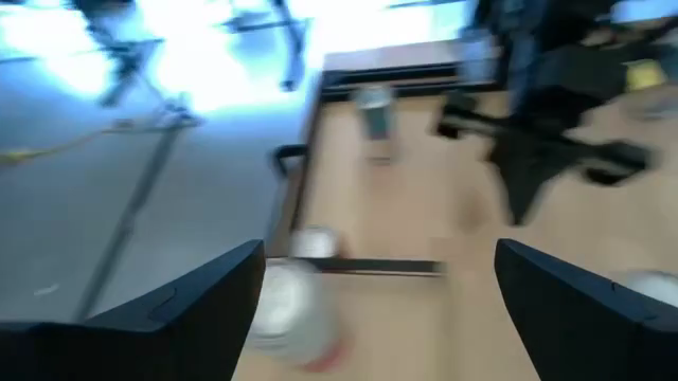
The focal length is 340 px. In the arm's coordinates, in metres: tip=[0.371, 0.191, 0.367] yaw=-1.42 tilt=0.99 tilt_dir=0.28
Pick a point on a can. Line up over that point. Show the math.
Can: at (295, 332)
Going straight down, the gripper lands: below the picture
Offset right in the picture ≈ -0.068 m
Offset up in the picture ≈ 0.009 m
Picture right, in the arm's axes = (cos(yaw), sin(yaw)) = (cos(-1.42), sin(-1.42)) = (0.150, -0.989)
Picture up, in the arm's axes = (-sin(yaw), cos(yaw)) = (0.989, 0.150)
Move = offset right × picture right + offset up × picture up = -0.068 × (0.150, -0.989) + 0.009 × (0.989, 0.150) = (-0.001, 0.069) m
Goal = tip + move = (0.371, 0.191) + (-0.001, 0.069) = (0.370, 0.260) m
Length of the move = √((-0.001)² + 0.069²) = 0.069 m
Already lined up (within 0.02 m)? 0.069 ≥ 0.02, so no
